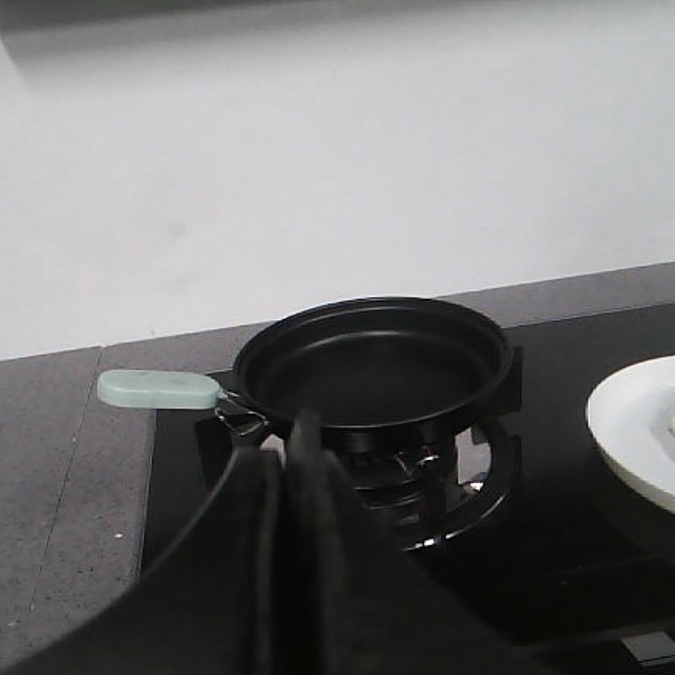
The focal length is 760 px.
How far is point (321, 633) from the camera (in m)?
0.074
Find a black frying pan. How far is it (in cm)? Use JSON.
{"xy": [400, 373], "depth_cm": 49.5}
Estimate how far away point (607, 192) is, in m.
0.728
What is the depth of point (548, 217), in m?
0.732
